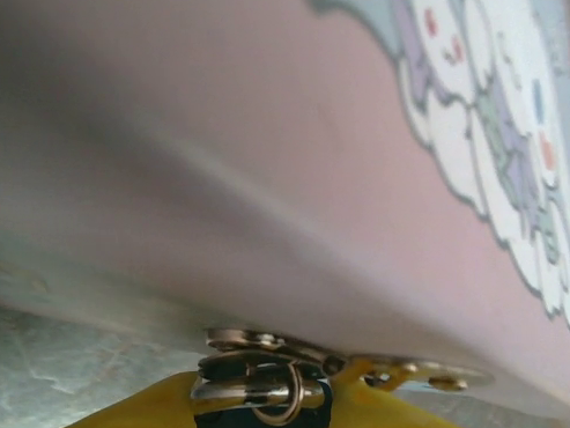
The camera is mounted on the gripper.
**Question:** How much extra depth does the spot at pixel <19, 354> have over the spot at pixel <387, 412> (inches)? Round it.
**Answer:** 1

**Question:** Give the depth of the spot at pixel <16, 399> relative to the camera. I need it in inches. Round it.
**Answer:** 4

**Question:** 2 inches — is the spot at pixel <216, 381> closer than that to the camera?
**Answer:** No

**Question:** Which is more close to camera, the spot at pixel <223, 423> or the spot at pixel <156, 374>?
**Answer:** spot at pixel <223, 423>

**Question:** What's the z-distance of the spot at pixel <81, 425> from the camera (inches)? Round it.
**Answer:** 3

